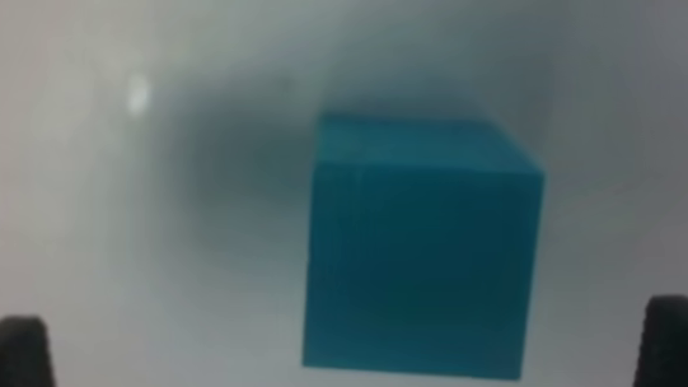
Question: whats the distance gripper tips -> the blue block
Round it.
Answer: roughly 1 inch

